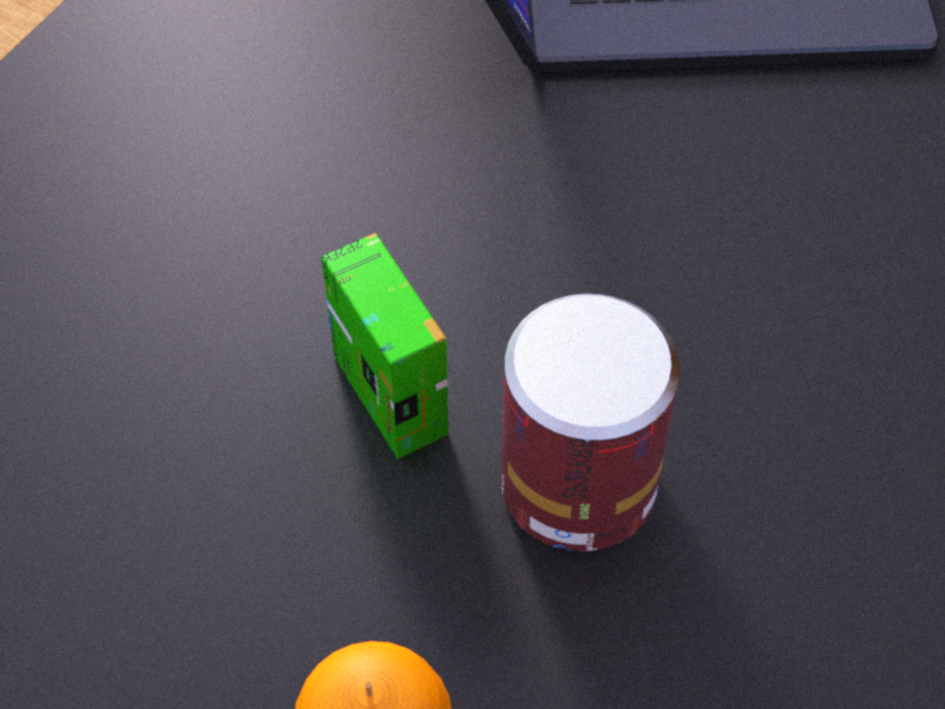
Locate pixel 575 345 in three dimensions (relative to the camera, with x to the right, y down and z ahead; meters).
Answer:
(0.044, -0.004, 0.688)

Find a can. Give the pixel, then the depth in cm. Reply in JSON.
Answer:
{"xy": [586, 420], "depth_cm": 66.7}

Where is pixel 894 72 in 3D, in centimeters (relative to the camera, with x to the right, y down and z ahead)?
(24.0, -16.1, 92.4)

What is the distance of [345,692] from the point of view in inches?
25.76

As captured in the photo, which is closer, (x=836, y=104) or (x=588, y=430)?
(x=588, y=430)

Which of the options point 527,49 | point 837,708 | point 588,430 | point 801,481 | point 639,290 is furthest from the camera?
point 527,49

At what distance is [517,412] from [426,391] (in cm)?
7.7

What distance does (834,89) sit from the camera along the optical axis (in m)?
0.917

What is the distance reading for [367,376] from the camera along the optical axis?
2.511ft

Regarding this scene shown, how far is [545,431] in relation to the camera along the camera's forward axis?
67.3cm

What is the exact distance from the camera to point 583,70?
92.2 centimetres

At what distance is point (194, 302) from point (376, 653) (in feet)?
0.810

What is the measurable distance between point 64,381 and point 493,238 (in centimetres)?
23.3

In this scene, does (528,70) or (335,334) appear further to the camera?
(528,70)

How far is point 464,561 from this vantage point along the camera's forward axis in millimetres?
753

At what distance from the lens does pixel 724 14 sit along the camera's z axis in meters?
0.933

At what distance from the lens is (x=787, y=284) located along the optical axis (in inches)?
33.13

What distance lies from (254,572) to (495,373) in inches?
6.18
